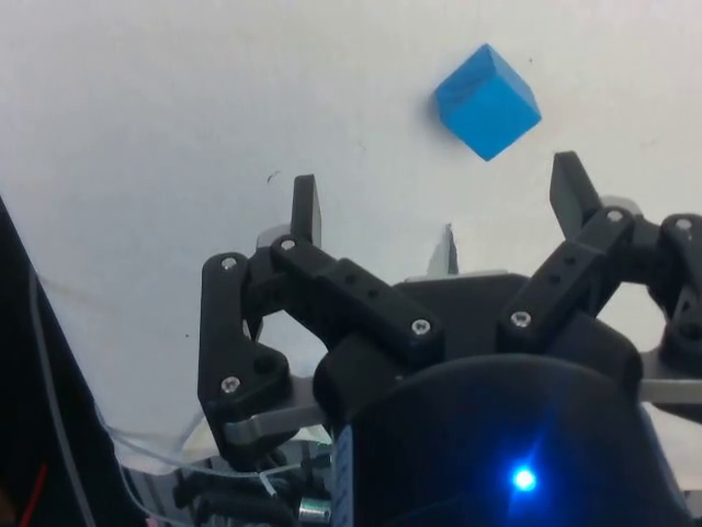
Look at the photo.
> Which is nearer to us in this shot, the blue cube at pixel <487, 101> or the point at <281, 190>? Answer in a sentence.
Depth-wise, of the blue cube at pixel <487, 101> and the point at <281, 190>, the nearer is the blue cube at pixel <487, 101>.
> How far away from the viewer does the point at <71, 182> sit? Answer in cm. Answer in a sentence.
The point at <71, 182> appears at a camera distance of 54.7 cm.
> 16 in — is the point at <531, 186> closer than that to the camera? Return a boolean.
false
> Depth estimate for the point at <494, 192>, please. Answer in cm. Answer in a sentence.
Seen from the camera, the point at <494, 192> lies at a depth of 55.1 cm.
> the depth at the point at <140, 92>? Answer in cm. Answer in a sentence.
Seen from the camera, the point at <140, 92> lies at a depth of 49.5 cm.
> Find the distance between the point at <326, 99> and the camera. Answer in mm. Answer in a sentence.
Seen from the camera, the point at <326, 99> lies at a depth of 498 mm.
